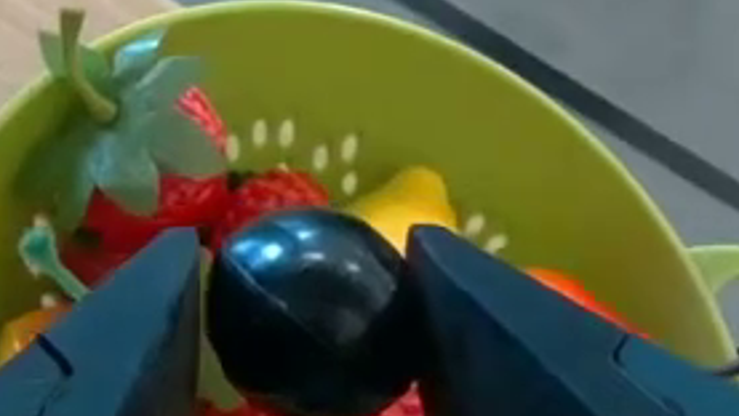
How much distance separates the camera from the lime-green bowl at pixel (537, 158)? 7.6 in
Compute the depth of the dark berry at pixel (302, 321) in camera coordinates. 3.7 in
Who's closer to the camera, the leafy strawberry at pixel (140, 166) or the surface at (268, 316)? the surface at (268, 316)
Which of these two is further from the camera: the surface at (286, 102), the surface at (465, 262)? the surface at (286, 102)
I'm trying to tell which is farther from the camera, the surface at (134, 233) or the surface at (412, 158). the surface at (412, 158)
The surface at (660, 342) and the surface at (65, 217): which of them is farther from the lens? the surface at (660, 342)
